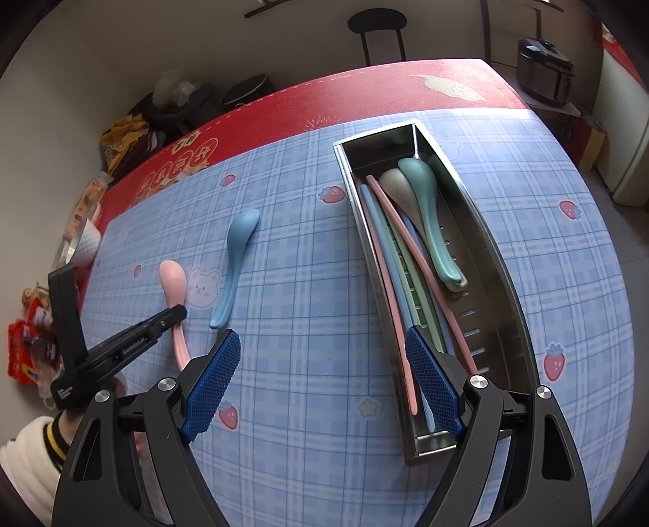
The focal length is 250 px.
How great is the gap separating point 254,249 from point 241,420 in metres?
0.177

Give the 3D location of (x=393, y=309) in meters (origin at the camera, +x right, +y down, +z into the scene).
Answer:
(0.056, 0.031, 0.185)

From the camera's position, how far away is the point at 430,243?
0.602 feet

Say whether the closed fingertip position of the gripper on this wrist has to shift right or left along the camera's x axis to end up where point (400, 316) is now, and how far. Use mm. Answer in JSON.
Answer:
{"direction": "right", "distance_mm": 61}

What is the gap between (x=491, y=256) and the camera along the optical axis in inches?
5.61

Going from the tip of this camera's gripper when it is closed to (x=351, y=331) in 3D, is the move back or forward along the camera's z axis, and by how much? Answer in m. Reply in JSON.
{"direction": "forward", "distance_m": 0.067}

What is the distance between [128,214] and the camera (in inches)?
18.21

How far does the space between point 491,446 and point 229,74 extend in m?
1.380

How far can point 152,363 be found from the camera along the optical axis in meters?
0.258

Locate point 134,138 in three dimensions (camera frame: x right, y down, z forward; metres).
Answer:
(-0.748, -0.524, 0.696)

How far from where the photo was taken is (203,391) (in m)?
0.070

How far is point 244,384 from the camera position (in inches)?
8.17

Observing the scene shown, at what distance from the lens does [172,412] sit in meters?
0.058

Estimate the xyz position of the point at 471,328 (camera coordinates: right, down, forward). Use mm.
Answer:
(115, 45, 163)

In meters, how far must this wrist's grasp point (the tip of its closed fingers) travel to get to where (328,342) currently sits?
0.073

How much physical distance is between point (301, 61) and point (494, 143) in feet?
3.464

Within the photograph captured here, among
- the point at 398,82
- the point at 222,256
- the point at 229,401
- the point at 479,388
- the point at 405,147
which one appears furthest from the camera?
the point at 398,82

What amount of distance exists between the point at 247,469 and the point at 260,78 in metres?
1.276

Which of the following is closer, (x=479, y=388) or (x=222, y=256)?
(x=479, y=388)

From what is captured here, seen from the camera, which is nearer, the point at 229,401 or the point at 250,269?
the point at 229,401

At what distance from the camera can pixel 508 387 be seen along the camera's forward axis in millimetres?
133

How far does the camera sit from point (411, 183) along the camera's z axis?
204 millimetres

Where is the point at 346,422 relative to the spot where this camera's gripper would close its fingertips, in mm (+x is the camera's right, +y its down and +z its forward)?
(19, 82, 38)

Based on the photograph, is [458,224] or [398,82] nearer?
[458,224]

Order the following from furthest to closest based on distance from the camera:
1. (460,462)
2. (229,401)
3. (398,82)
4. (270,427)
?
(398,82) → (229,401) → (270,427) → (460,462)

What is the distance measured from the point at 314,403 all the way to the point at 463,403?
5.65 inches

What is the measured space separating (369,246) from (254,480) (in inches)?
9.15
